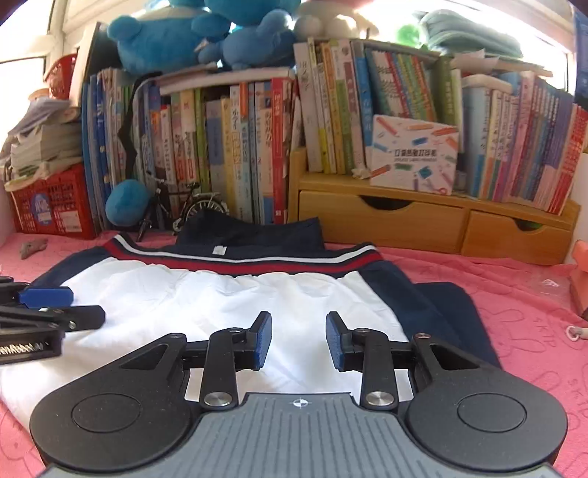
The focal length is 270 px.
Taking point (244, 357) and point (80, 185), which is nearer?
point (244, 357)

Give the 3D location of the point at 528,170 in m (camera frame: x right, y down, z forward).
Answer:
(0.363, -0.131, 0.312)

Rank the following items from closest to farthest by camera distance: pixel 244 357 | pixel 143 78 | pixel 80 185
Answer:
pixel 244 357 < pixel 143 78 < pixel 80 185

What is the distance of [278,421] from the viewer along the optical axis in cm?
4.9

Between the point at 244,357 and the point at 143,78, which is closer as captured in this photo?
the point at 244,357

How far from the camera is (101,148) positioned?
13.11 inches

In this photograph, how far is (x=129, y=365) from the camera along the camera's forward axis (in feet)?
0.218

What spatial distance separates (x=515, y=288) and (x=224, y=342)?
355 millimetres

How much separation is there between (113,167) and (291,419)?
17.96 inches

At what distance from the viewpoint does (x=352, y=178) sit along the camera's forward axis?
0.378 m

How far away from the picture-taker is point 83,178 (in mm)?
350

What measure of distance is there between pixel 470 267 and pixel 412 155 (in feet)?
0.543

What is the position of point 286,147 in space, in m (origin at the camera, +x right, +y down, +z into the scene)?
(-0.019, -0.135, 0.335)

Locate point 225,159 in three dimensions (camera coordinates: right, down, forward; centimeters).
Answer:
(-11.3, -14.1, 38.6)

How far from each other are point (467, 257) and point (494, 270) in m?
0.046

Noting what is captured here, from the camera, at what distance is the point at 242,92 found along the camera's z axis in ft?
1.070

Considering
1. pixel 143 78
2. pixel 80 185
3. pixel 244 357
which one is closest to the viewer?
pixel 244 357

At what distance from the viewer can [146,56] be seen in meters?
0.283

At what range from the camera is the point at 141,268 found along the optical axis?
235 millimetres

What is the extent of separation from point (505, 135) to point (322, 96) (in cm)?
27.4

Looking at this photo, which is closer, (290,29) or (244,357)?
(244,357)

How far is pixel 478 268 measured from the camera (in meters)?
0.314

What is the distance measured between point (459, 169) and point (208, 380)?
1.318 ft
